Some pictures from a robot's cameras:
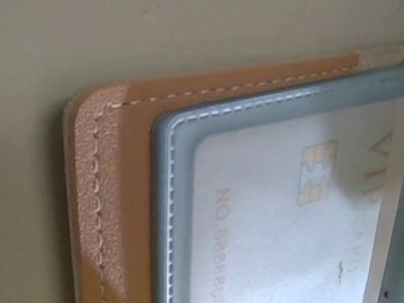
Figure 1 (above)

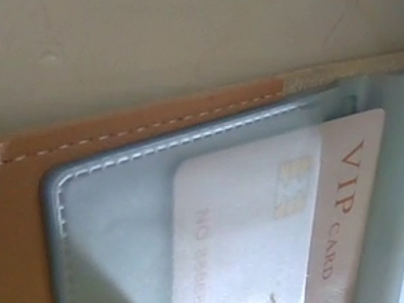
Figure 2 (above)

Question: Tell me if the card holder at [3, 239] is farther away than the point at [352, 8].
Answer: no

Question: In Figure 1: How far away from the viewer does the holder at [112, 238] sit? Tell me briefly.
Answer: Depth: 76 mm.

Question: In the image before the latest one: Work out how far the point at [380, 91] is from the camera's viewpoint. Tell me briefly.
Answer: Around 106 mm.

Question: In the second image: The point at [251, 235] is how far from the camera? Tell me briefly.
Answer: It's about 95 mm away.

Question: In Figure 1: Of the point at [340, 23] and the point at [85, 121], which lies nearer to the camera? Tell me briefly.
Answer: That's the point at [85, 121].

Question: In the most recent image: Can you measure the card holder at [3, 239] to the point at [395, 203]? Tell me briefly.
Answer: I get 92 mm.

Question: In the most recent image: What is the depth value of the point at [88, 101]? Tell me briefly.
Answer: Maybe 75 mm.

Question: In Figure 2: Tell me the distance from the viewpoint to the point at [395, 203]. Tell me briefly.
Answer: It's 125 mm away.

